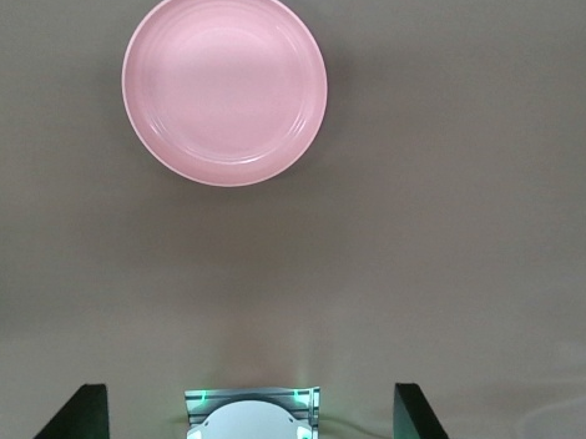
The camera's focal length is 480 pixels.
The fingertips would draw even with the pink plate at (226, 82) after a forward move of 34 centimetres.
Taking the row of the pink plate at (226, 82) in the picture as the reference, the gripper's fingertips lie below it.
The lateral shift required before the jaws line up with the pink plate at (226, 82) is 5 centimetres left.
